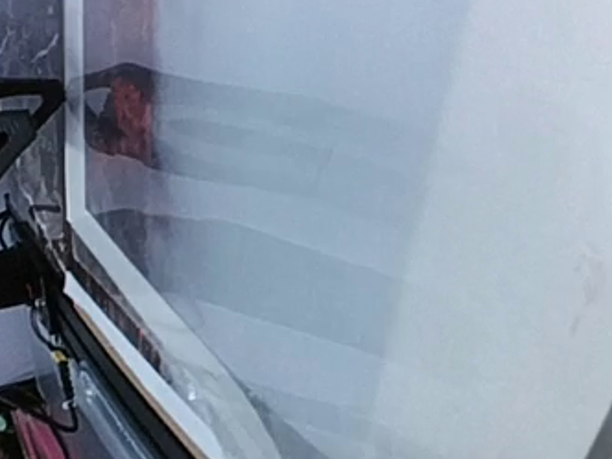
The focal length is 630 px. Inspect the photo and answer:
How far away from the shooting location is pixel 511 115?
0.108 metres

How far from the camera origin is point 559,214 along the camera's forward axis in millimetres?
103

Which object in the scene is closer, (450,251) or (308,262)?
(450,251)

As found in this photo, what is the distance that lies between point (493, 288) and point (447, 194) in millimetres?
21

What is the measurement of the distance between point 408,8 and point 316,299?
0.084 metres

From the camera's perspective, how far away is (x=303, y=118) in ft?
0.536

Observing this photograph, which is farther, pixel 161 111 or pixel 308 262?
pixel 161 111

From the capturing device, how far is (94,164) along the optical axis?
1.143 feet

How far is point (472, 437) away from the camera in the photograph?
0.131 meters

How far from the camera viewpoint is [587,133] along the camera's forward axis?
3.78 inches

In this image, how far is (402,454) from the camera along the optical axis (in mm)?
154

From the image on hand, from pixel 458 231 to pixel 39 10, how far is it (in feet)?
1.443

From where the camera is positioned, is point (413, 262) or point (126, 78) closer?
point (413, 262)

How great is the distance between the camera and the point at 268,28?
170 mm

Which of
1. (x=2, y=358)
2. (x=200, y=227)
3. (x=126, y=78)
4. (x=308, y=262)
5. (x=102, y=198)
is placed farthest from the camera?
(x=2, y=358)

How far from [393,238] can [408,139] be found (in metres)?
0.023

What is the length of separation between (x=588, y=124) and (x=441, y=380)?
0.223 ft

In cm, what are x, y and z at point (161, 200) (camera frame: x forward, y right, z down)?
(26.3, -6.1, -1.2)

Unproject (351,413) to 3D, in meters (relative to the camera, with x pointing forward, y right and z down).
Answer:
(0.171, 0.012, 0.051)

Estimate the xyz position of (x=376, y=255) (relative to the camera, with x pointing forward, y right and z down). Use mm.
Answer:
(147, 17, 6)

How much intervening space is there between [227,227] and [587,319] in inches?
5.29

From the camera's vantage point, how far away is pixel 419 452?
0.486ft

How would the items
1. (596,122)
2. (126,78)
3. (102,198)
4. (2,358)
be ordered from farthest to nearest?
(2,358)
(102,198)
(126,78)
(596,122)
